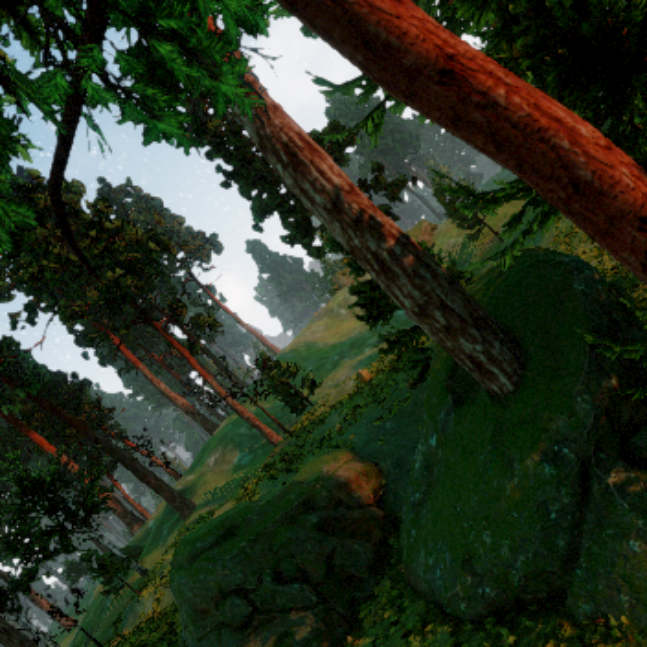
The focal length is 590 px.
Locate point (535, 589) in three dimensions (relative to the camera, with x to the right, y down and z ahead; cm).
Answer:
(487, 609, 1229)

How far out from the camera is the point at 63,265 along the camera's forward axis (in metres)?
34.8

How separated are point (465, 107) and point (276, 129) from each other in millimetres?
12295

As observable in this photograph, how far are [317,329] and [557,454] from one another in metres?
59.5

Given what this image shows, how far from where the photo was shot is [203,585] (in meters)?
16.8

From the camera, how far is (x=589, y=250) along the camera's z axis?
29.2 meters

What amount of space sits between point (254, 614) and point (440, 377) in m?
8.81

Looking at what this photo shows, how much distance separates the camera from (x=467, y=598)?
13353mm

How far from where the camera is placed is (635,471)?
12.0 metres

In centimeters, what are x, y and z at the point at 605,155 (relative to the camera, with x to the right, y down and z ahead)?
(204, -118, 422)

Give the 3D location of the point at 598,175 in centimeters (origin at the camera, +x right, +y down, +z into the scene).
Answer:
(199, -104, 421)

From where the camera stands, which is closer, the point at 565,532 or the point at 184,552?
the point at 565,532

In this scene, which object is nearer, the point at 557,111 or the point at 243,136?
the point at 557,111

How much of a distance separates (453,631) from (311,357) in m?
51.2

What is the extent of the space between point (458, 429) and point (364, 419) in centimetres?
988

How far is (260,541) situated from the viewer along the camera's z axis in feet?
57.7

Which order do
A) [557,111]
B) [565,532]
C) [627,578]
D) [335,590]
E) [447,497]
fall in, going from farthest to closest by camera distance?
[335,590]
[447,497]
[565,532]
[627,578]
[557,111]

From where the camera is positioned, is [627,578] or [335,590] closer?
[627,578]

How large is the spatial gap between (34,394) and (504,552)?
3572 centimetres

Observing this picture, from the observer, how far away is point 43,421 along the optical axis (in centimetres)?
6263

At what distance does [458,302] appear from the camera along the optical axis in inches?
588

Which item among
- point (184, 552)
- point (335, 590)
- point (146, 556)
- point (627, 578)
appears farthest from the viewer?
point (146, 556)

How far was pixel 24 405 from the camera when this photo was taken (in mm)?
62306
